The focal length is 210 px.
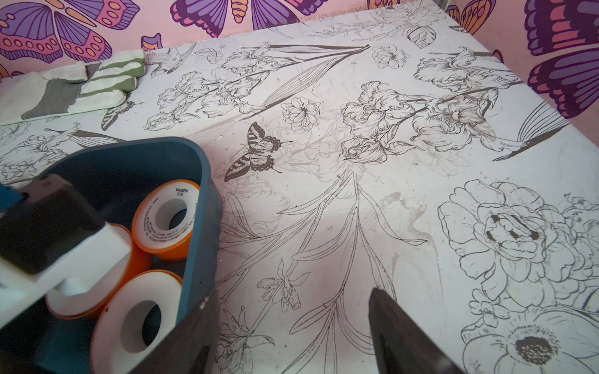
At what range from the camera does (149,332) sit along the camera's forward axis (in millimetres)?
171

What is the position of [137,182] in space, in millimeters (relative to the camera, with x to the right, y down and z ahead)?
(-173, -1, 232)

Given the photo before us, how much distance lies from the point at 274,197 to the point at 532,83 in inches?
16.57

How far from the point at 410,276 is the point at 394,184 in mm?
86

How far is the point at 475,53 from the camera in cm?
31.7

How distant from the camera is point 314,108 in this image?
11.50 inches

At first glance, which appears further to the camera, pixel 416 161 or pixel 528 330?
pixel 416 161

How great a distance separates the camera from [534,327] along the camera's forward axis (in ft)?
0.503

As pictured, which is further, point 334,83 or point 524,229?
point 334,83

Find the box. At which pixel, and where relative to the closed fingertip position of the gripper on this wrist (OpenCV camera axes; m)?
(201, 207), offset (-0.070, -0.034, 0.062)

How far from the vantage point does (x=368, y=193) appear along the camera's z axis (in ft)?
0.722

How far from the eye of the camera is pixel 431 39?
13.61 inches

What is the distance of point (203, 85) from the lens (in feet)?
1.133

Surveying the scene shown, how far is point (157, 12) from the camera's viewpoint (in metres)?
0.410

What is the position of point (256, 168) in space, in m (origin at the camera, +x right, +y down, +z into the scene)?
(-0.045, -0.017, 0.251)

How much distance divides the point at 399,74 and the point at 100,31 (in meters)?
0.568

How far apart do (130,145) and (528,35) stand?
54.1 cm

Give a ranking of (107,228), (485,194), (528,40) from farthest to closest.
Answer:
(528,40) > (485,194) > (107,228)
